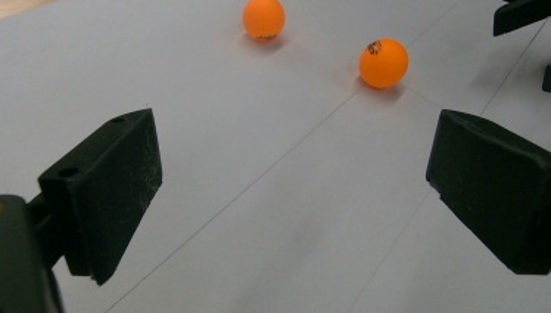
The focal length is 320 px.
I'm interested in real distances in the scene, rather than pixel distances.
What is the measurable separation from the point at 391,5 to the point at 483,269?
1.021 ft

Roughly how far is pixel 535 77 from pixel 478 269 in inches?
9.17

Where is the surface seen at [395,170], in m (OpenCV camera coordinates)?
(0.087, 0.010, 0.231)

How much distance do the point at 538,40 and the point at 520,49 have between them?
0.036 meters

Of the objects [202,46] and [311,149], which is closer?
[311,149]

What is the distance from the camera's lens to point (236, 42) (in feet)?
1.007

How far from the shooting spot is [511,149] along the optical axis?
0.230 ft

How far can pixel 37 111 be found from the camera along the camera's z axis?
0.775 feet

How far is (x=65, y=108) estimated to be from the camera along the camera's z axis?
0.786 ft

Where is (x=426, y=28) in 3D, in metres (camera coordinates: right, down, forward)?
(0.168, -0.142, 0.353)

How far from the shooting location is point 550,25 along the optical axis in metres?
0.376

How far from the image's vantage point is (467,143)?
0.268 feet

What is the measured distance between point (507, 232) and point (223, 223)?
151 millimetres

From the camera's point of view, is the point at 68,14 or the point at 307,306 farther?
the point at 68,14

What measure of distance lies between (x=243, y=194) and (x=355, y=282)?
0.280ft

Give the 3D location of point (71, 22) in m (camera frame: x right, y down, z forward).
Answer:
(-0.198, -0.130, 0.306)

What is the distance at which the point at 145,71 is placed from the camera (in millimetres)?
271

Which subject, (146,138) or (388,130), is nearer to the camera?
(146,138)

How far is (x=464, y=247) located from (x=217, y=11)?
1.018ft

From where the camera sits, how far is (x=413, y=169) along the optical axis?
9.18 inches

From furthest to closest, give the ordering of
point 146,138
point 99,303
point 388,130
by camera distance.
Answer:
point 388,130, point 99,303, point 146,138

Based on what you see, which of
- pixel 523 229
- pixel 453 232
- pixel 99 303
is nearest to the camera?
pixel 523 229

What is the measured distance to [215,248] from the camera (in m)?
0.185
